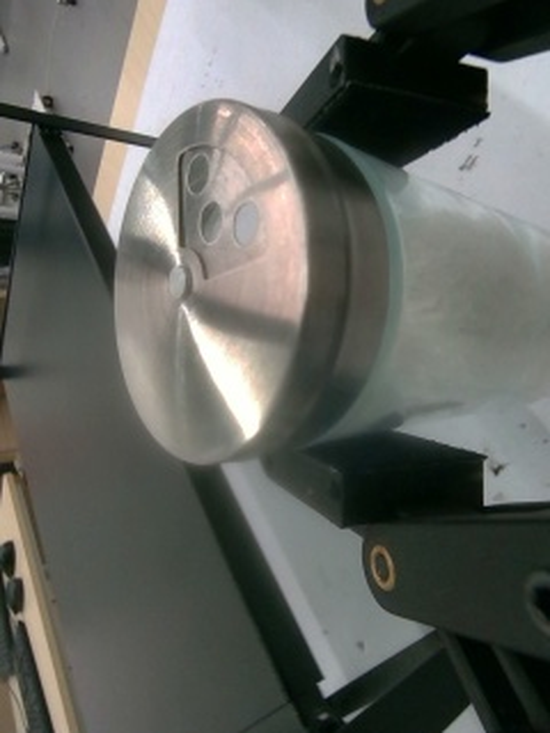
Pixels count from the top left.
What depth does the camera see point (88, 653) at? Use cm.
Approximately 25.1 centimetres.
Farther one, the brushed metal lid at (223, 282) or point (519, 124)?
Point (519, 124) is farther.
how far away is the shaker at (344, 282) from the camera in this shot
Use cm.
I'd estimate 5.0 centimetres.
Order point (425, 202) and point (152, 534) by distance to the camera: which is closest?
That would be point (425, 202).
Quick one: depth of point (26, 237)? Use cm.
The camera is 29.9 centimetres from point (26, 237).
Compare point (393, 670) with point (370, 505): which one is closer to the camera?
It's point (370, 505).
